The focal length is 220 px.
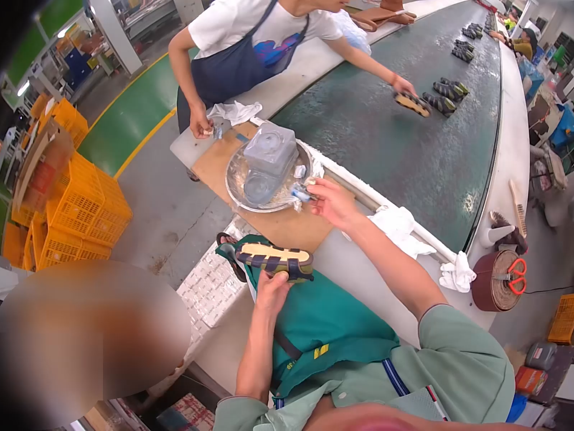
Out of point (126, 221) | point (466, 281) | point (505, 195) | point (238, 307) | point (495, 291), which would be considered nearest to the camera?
point (495, 291)

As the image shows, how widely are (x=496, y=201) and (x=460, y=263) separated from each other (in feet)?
1.09

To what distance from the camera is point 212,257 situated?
102.8 centimetres

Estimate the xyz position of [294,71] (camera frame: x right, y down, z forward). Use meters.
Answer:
(0.016, -0.576, 0.749)

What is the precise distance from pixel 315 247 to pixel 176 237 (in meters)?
1.23

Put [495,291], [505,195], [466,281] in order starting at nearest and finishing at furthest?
[495,291]
[466,281]
[505,195]

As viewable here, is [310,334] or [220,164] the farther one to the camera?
[220,164]

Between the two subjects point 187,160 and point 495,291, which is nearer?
point 495,291

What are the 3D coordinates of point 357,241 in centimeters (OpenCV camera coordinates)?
(13.6, 5.2, 41.1)

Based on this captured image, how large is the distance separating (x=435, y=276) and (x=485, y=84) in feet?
4.22

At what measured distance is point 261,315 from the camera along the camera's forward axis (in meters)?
0.41

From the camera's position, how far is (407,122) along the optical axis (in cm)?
71.3

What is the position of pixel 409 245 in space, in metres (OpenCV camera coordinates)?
(0.332, 0.084, 0.532)

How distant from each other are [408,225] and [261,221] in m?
0.40

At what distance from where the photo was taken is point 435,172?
650 mm

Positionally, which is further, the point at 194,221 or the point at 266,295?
the point at 194,221

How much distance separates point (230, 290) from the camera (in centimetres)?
96.8

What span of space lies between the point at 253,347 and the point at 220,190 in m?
0.42

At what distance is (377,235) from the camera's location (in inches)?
15.59

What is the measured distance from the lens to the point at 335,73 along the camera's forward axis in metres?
0.79

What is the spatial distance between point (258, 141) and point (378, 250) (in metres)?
0.38

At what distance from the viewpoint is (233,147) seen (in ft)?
2.21

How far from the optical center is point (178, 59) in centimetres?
42.2
